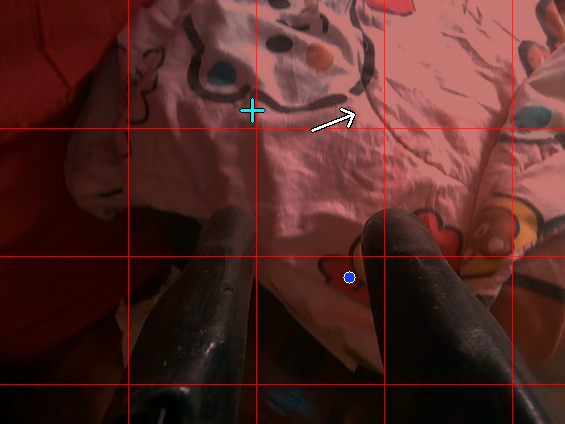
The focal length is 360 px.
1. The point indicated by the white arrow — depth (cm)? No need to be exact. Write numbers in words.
thirty centimetres
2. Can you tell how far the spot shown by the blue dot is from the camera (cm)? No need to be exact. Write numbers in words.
twenty-nine centimetres
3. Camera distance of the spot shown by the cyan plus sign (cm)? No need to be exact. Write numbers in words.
twenty-nine centimetres
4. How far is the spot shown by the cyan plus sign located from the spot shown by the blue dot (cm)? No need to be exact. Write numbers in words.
sixteen centimetres
